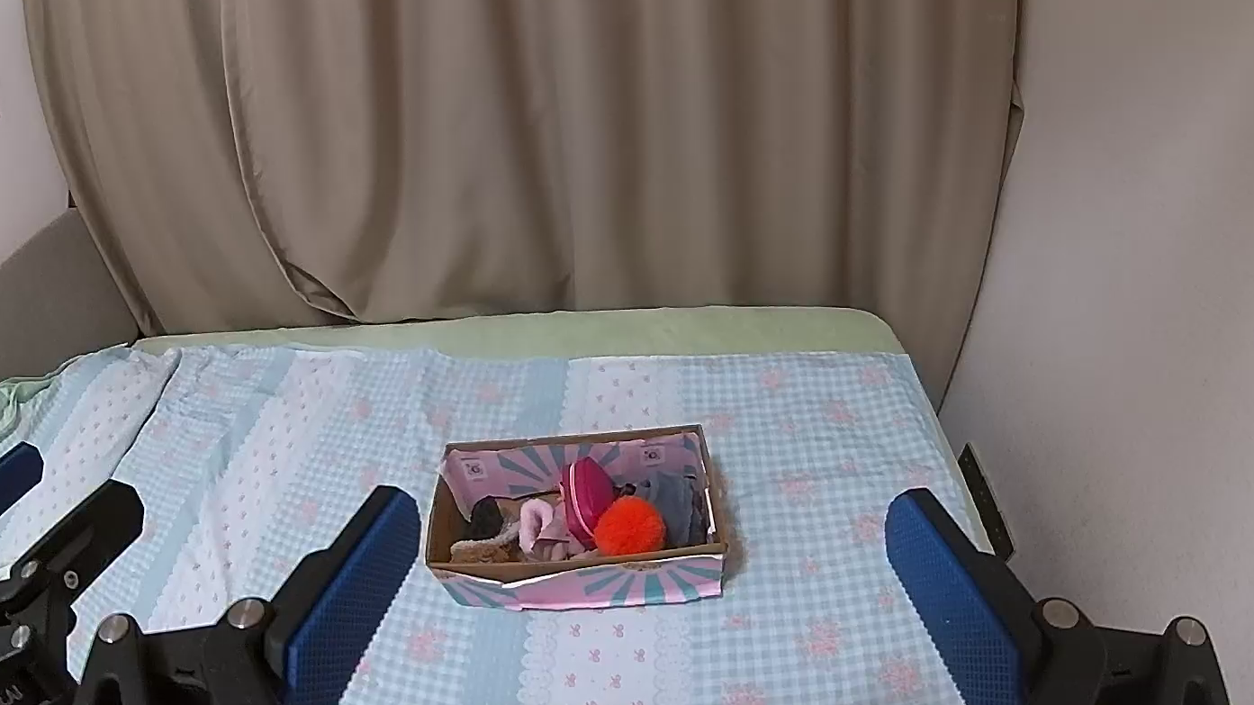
Input: In this image, is the pompom at pixel 630,528 narrower than 10 cm? Return a boolean.
Output: True
Input: Please tell me the depth of the grey cloth at pixel 670,498 as seen from the camera. Tell me briefly.
Output: It's roughly 58.2 cm from the lens.
Input: Say how far the grey cloth at pixel 670,498 is from the pompom at pixel 630,528. Tell me briefly.
Output: About 7.2 cm.
